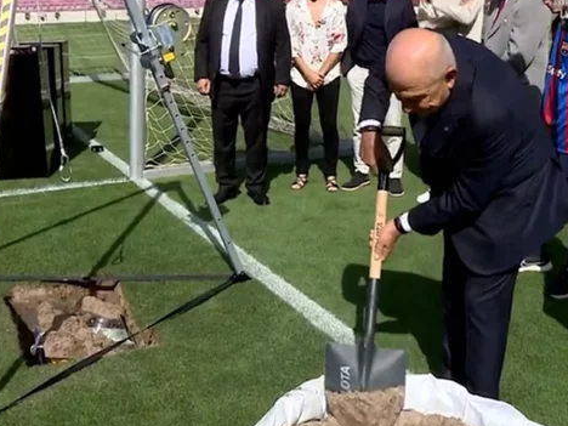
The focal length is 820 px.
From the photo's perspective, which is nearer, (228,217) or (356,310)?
(356,310)

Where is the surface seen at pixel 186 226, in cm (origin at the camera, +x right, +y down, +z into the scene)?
(-74, 10, 622)

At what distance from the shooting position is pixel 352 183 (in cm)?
746

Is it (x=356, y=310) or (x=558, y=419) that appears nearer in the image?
(x=558, y=419)

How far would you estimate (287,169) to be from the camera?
26.9 ft

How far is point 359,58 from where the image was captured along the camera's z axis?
7.00m

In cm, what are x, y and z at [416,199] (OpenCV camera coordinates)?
(117, -12, 721)

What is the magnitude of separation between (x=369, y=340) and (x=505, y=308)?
610 millimetres

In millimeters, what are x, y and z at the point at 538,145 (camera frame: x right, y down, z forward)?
(962, -257, 3097)

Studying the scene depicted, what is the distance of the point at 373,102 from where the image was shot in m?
4.10

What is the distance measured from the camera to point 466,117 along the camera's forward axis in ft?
9.39

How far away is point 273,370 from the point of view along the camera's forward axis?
13.5ft

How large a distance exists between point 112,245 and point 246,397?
7.34ft

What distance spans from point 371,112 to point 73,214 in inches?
127

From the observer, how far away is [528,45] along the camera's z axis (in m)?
5.16

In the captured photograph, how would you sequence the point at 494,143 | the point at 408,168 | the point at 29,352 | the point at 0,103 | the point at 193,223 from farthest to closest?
the point at 408,168, the point at 193,223, the point at 29,352, the point at 0,103, the point at 494,143

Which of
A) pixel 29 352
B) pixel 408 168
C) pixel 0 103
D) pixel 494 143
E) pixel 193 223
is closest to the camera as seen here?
pixel 494 143

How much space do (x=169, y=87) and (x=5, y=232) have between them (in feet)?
7.23

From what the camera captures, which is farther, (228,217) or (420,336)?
(228,217)

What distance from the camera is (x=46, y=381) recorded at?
13.0ft

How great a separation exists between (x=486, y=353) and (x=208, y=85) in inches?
154

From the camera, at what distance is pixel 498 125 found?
2.90 m

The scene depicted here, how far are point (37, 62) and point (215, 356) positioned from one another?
13.3 ft
